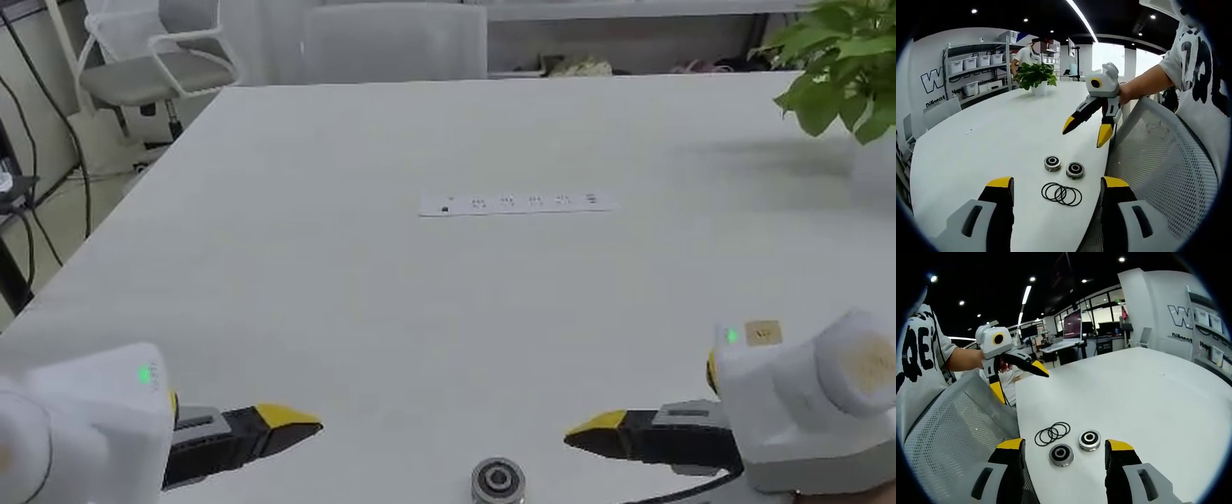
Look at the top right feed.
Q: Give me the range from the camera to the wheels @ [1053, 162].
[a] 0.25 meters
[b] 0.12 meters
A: [a] 0.25 meters
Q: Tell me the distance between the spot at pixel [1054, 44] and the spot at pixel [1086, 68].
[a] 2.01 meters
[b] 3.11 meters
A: [a] 2.01 meters
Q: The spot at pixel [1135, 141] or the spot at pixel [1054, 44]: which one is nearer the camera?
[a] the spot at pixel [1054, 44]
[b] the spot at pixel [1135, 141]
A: [b] the spot at pixel [1135, 141]
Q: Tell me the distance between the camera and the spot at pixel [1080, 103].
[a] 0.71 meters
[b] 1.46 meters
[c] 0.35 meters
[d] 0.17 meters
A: [a] 0.71 meters
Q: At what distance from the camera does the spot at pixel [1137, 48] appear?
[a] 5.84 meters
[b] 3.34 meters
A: [b] 3.34 meters
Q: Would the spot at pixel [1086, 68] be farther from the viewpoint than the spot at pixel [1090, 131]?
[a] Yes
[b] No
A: [a] Yes
